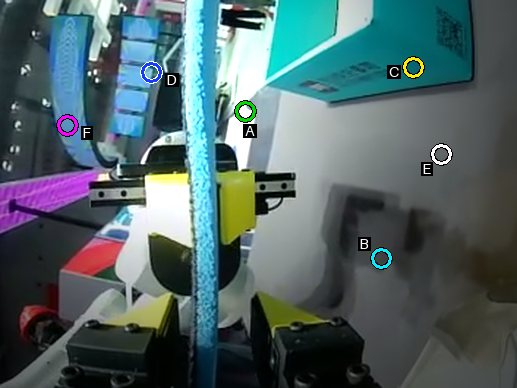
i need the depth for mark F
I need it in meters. 6.726 meters.
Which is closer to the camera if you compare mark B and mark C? Mark C.
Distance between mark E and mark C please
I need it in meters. 0.097 meters.
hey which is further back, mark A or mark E Mark A.
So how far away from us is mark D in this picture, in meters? 7.108 meters.
